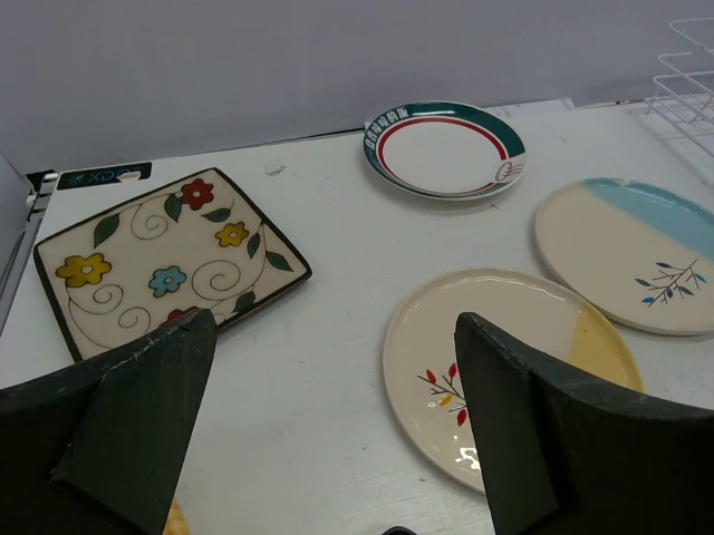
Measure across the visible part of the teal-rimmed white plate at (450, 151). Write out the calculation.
Real span ~ 19.6 cm
Edge pixels: (364, 140), (526, 160)
Apparent span = sqrt((526 - 364)**2 + (160 - 140)**2) = 163 px
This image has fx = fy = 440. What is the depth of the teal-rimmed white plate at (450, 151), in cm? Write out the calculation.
Depth = focal length * real span / apparent span = 440 * 19.6 / 163 = 52.9 cm
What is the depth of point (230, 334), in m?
0.395
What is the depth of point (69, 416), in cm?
7.4
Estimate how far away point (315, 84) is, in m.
0.568
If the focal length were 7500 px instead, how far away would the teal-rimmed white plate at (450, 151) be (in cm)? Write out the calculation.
Depth = focal length * real span / apparent span = 7500 * 19.6 / 163 = 901.8 cm
